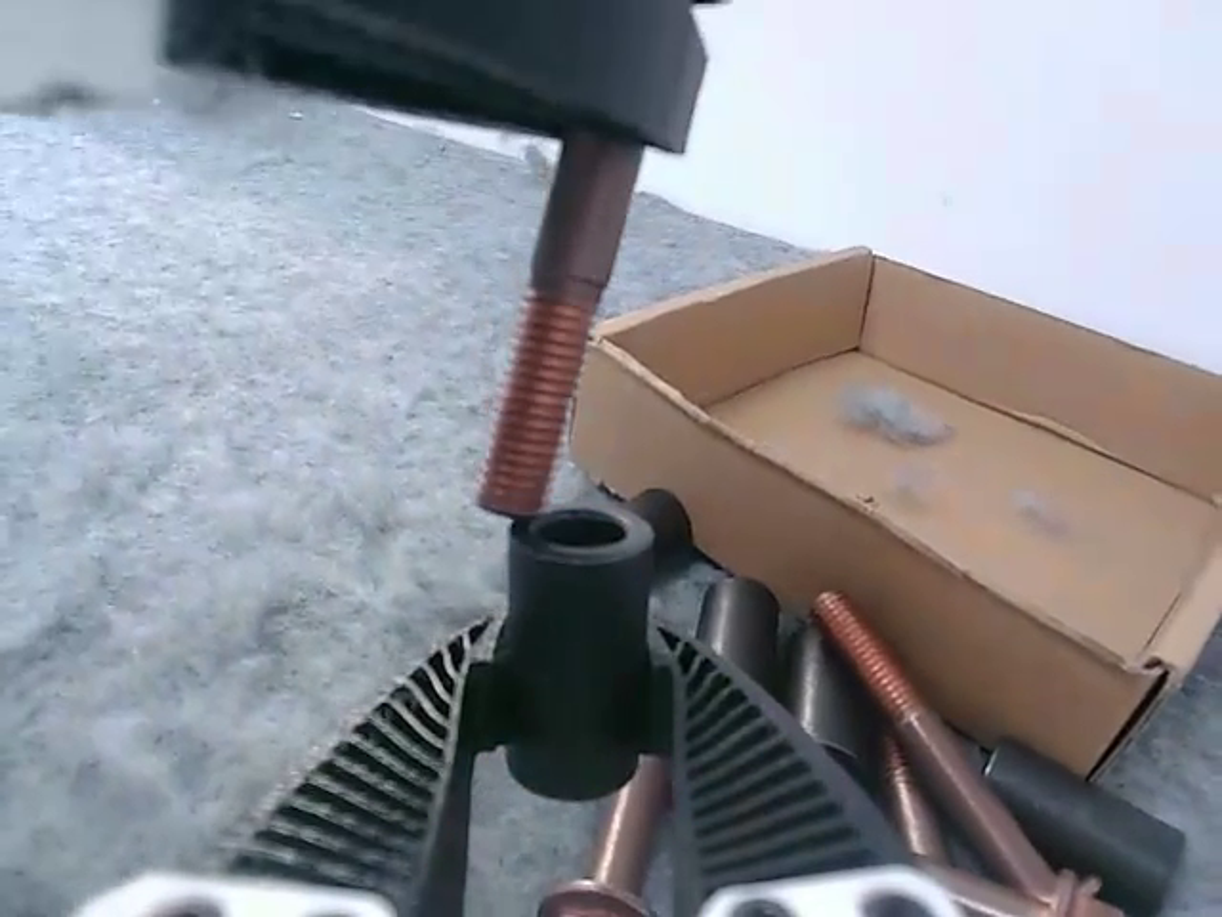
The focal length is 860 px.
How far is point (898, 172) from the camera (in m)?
0.38
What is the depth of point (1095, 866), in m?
0.15
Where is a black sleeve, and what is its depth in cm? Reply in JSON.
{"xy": [577, 595], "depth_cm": 10.1}
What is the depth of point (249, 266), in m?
0.34
